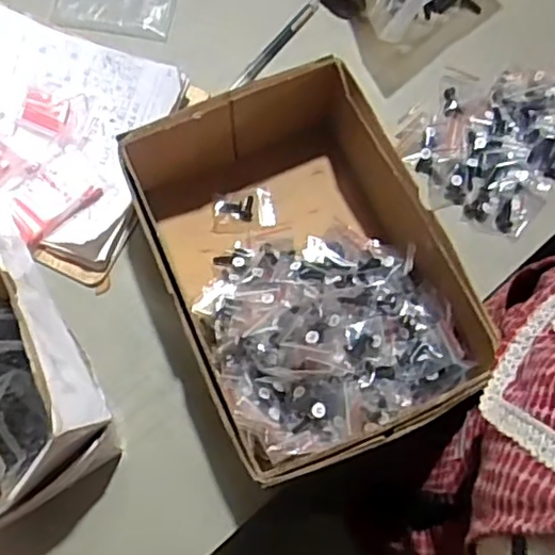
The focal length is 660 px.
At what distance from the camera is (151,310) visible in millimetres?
609

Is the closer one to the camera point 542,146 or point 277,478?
point 277,478

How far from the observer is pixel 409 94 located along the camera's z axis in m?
0.677

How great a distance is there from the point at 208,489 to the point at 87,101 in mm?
390

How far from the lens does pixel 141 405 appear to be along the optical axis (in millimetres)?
577

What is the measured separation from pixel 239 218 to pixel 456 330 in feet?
0.733

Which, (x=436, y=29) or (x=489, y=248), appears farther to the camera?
(x=436, y=29)

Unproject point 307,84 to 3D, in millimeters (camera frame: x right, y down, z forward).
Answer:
(25, -166, 579)

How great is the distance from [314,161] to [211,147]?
0.106 metres

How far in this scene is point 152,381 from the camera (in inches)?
23.06

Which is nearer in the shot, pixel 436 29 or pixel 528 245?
pixel 528 245

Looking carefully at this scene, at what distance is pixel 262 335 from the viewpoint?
0.536 metres

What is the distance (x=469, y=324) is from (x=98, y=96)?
1.363 feet

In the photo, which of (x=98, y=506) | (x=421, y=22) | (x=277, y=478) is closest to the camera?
(x=277, y=478)

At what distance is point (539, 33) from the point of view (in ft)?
2.298

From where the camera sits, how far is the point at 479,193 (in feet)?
2.101

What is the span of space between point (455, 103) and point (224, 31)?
248 mm

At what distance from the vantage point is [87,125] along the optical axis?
655 millimetres

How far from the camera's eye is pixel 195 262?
0.614m

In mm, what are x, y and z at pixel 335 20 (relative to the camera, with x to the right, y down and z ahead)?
(59, -266, 702)

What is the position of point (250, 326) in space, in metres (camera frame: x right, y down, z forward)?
(-0.022, 0.040, 0.539)

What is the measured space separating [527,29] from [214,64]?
0.325 m

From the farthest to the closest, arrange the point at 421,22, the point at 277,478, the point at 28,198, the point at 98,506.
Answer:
the point at 421,22
the point at 28,198
the point at 98,506
the point at 277,478
